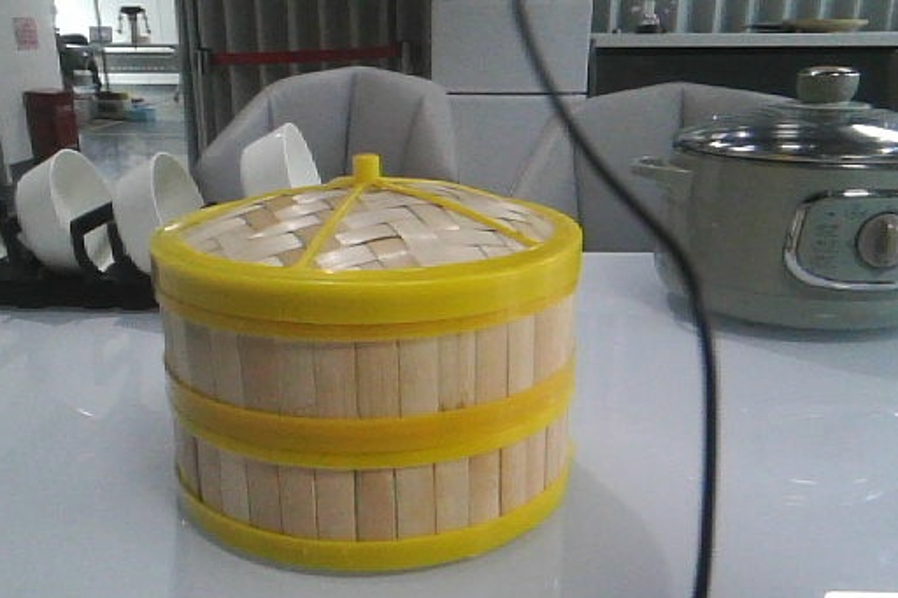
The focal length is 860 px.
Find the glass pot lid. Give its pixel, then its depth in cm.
(828, 120), 69.9 cm
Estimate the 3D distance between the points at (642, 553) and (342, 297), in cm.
19.3
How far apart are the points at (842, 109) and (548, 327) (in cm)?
45.7
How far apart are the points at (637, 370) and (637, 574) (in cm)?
26.3
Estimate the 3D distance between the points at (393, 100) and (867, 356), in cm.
109.5
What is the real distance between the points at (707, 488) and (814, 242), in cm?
26.7
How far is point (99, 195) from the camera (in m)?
0.849
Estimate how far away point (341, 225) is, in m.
0.397
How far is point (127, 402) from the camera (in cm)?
59.4
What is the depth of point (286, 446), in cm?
38.2
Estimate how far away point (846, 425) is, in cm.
55.2
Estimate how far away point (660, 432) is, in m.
0.542
